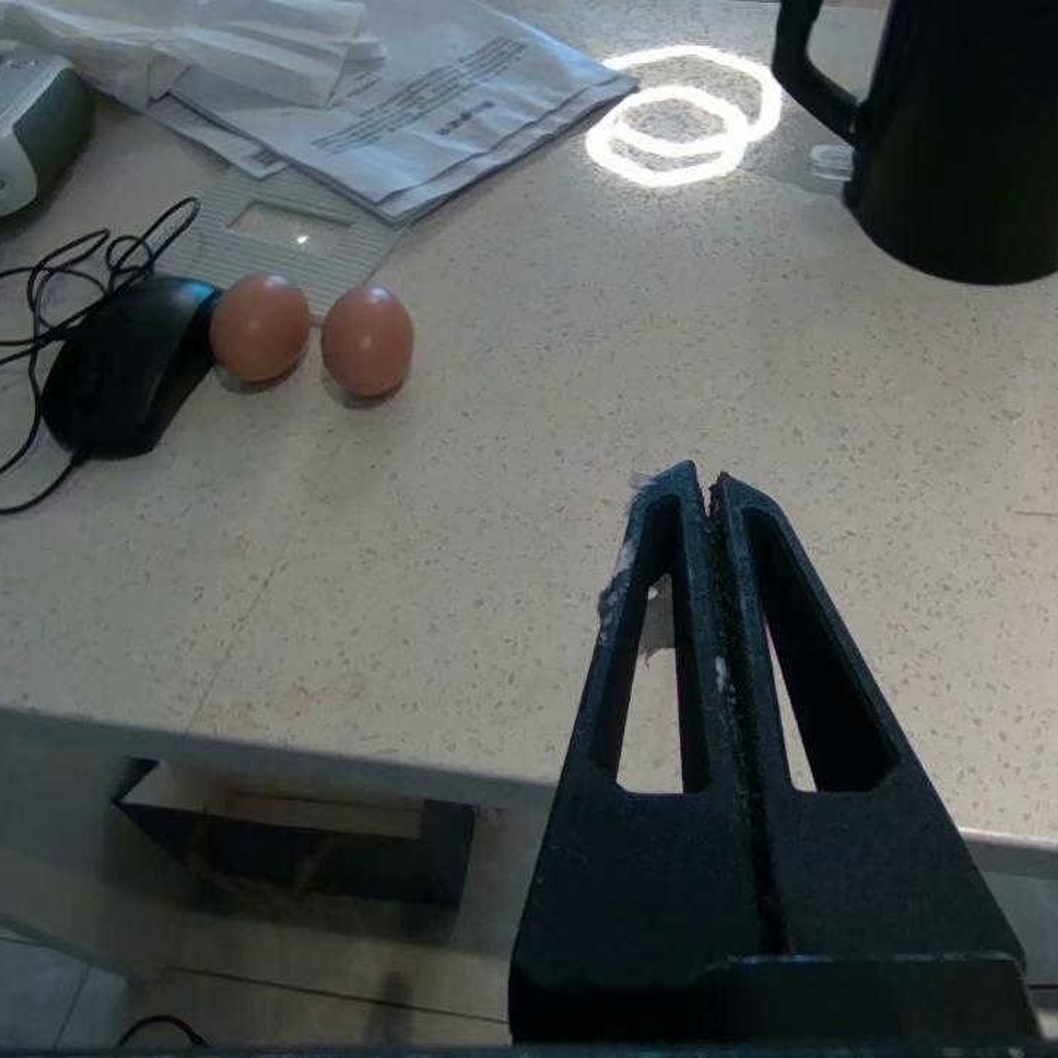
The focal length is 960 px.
The estimated width of the egg near <371, 325> is 4.3 cm.
